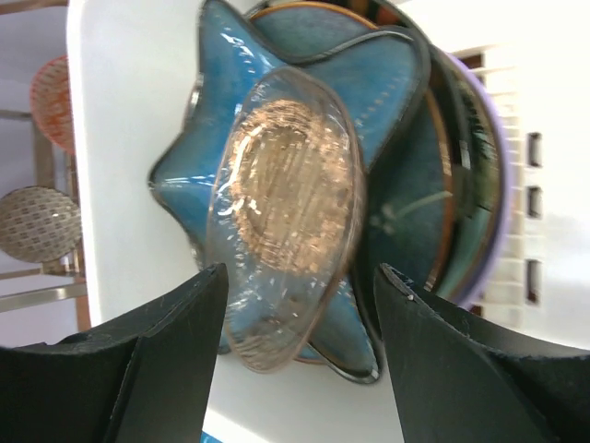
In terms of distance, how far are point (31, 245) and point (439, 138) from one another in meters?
0.634

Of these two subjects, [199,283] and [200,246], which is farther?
[200,246]

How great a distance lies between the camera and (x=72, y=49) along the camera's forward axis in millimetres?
252

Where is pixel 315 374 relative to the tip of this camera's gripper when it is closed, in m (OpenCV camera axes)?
(0.010, 0.071, 0.069)

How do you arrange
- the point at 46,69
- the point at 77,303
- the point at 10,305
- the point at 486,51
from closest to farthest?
the point at 486,51, the point at 10,305, the point at 46,69, the point at 77,303

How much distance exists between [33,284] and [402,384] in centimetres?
75.1

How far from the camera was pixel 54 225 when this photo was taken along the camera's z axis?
0.583 m

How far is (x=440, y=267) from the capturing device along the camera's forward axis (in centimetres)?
16.6

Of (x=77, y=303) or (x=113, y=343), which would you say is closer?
(x=113, y=343)

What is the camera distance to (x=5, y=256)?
539mm

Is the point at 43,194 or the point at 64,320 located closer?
the point at 43,194

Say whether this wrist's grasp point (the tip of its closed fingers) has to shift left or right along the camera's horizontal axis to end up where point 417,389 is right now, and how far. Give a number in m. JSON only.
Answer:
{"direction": "right", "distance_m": 0.031}

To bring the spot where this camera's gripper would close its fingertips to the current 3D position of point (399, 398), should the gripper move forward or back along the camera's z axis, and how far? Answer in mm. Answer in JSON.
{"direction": "back", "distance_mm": 39}

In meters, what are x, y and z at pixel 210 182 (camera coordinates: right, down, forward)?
(-0.063, -0.031, 0.250)

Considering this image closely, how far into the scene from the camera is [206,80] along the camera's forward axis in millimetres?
222

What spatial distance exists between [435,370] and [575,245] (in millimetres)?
183

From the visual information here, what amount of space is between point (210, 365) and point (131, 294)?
18.9 centimetres

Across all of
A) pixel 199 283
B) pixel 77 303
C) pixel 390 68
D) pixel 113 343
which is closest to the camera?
pixel 113 343

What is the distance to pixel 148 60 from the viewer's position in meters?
0.269

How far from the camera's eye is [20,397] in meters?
0.046

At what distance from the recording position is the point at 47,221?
0.575 metres

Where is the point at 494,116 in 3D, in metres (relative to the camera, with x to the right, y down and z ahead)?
(0.094, -0.054, 0.176)

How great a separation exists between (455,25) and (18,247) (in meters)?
0.635

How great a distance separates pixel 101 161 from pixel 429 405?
26.7cm

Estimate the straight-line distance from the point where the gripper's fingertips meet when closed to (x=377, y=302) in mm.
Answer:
34

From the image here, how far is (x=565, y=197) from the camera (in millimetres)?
208

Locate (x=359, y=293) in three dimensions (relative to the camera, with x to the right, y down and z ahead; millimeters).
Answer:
(27, 32, 172)
